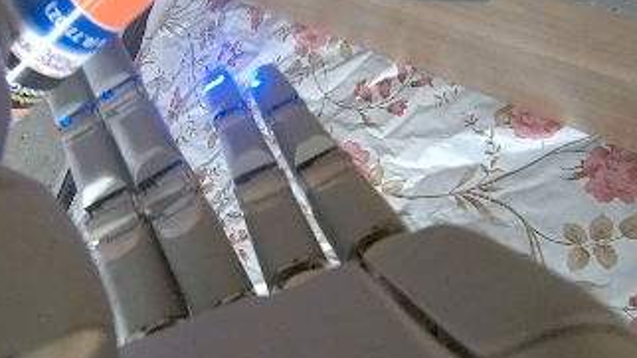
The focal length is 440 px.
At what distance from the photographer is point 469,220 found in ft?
1.693

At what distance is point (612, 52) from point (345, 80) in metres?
0.332

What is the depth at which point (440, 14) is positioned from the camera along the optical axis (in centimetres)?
37.0

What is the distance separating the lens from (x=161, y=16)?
30.98 inches

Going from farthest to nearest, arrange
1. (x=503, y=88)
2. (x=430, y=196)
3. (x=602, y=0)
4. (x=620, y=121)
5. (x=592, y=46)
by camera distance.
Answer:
(x=430, y=196), (x=503, y=88), (x=620, y=121), (x=592, y=46), (x=602, y=0)

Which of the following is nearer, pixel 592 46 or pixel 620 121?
pixel 592 46

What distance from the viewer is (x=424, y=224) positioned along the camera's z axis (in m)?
0.537

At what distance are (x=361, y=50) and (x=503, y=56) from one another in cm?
23.8

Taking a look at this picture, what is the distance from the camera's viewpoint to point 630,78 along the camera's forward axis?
329mm

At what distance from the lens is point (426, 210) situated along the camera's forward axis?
1.771 ft

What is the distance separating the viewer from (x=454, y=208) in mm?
526

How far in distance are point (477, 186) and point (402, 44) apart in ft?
0.525

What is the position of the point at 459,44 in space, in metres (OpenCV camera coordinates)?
(0.112, -0.103, 0.416)

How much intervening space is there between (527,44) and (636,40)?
7.6cm

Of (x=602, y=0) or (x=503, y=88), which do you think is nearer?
(x=602, y=0)

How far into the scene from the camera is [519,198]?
1.642ft

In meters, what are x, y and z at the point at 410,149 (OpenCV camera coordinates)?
(0.099, -0.030, 0.553)

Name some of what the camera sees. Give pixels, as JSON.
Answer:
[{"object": "glue stick", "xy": [80, 8]}]
